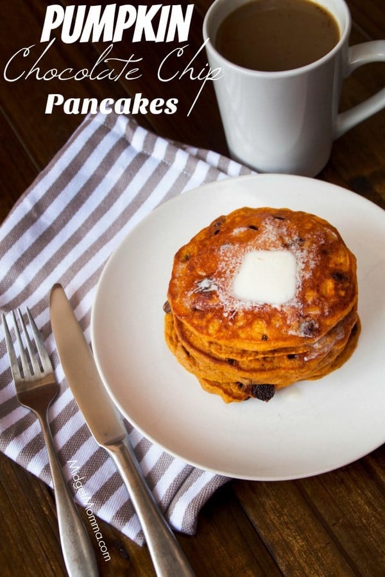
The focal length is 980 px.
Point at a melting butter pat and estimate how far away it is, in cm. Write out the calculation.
Pixel: (266, 277)
Opposite edges: (232, 287), (296, 268)
Span in the image = sqrt((296 - 232)^2 + (287 - 268)^2) = 67 px
Real span ≈ 3.7 cm
Distance from the camera = focal length * real span / span in the image = 980 * 3.7 / 67 = 54.1 cm
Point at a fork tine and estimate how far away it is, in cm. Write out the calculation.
Pixel: (21, 349)
Opposite edges: (13, 311), (27, 376)
Span in the image = sqrt((27 - 13)^2 + (376 - 311)^2) = 66 px
Real span ≈ 4.3 cm
Distance from the camera = focal length * real span / span in the image = 980 * 4.3 / 66 = 63.8 cm
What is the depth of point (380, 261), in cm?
60.4
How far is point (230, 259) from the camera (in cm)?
55.9
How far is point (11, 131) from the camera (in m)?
0.753
